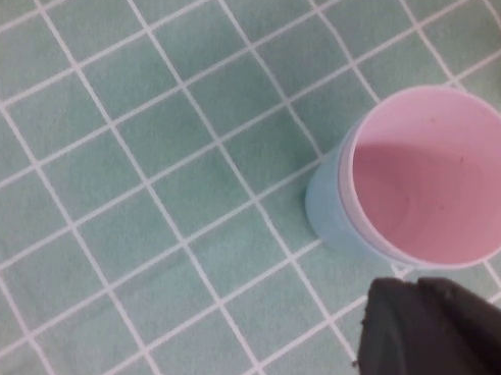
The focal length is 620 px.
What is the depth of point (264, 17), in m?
0.343
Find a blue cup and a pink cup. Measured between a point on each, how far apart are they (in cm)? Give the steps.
Blue cup: at (328, 216), depth ≈ 28.3 cm
Pink cup: at (428, 180), depth ≈ 30.3 cm
Gap in the image plane ≈ 5.5 cm
Depth gap = 30.3 − 28.3 = 2.0 cm
Total distance = √(gap in the image plane² + depth gap²) = √(5.5² + 2.0²) = 5.9 cm
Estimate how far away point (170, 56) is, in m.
0.337
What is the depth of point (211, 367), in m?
0.310
